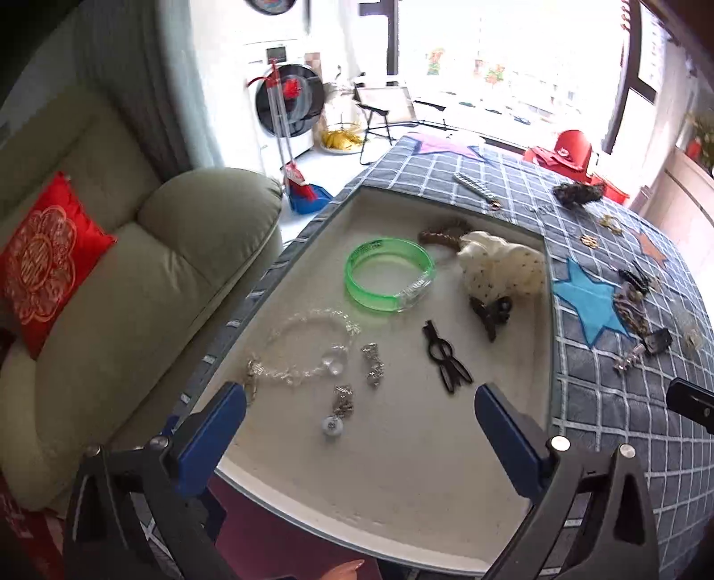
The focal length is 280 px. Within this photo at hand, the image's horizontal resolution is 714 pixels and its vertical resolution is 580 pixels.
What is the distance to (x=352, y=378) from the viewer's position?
18.5 centimetres

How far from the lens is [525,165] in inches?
17.57

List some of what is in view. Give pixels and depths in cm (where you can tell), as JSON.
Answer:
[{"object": "green sofa", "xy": [134, 290], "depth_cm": 36.3}, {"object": "cloth", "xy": [625, 402]}, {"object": "cream scrunchie", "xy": [504, 263], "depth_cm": 19.3}, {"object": "clear bead bracelet", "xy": [308, 353]}, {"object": "red cushion", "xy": [49, 263]}, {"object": "green bangle", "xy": [389, 279]}]

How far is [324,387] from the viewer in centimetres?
18.1

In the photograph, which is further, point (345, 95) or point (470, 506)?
point (345, 95)

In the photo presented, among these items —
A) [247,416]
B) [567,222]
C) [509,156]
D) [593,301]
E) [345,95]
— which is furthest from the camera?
[345,95]

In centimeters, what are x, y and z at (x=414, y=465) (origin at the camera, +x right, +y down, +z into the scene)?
(3.4, 9.9, 14.7)

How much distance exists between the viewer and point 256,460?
0.495 ft

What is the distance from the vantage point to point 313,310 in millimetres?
218

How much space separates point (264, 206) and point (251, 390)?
388 mm

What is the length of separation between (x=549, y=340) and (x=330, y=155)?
1.953 metres

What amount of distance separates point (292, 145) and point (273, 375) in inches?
72.56

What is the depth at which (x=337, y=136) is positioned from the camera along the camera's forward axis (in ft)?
5.813

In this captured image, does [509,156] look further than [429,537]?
Yes

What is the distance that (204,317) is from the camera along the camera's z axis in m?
0.428

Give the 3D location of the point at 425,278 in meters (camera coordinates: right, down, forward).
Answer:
(0.054, -0.022, 0.219)

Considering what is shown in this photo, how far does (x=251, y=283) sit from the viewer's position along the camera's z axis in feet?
1.626

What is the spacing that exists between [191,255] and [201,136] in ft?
1.647
